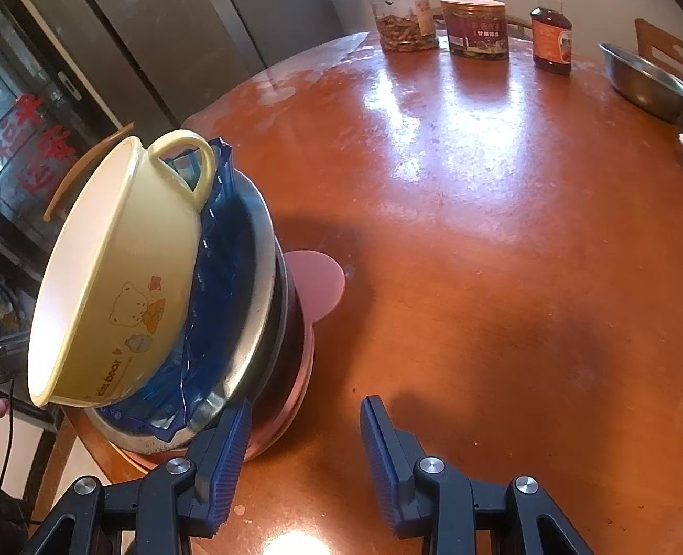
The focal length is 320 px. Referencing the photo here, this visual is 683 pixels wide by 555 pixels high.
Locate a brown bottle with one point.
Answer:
(550,30)

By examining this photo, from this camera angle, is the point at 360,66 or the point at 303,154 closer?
the point at 303,154

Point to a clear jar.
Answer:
[400, 14]

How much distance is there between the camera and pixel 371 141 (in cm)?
27.1

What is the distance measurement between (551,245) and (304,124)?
0.268 meters

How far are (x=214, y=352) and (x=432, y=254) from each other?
13.4cm

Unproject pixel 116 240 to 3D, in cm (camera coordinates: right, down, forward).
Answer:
(-5.8, -1.2, 6.9)

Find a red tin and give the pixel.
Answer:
[474, 26]

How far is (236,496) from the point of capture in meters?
0.129

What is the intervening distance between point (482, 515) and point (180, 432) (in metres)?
0.105

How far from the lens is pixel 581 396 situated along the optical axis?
4.67 inches

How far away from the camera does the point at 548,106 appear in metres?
0.265

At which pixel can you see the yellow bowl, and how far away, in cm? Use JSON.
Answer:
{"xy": [131, 265], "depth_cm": 7.5}

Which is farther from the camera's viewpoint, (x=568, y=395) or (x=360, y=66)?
(x=360, y=66)

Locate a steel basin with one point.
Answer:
[644,81]

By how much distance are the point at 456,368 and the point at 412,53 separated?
1.611 feet

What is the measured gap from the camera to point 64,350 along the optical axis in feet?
0.202

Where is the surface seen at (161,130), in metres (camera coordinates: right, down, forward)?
(-0.740, -0.660, 1.130)

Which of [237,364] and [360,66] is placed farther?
[360,66]

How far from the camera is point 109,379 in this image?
78 millimetres

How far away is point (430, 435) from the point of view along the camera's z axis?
130mm

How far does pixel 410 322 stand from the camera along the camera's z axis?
165mm
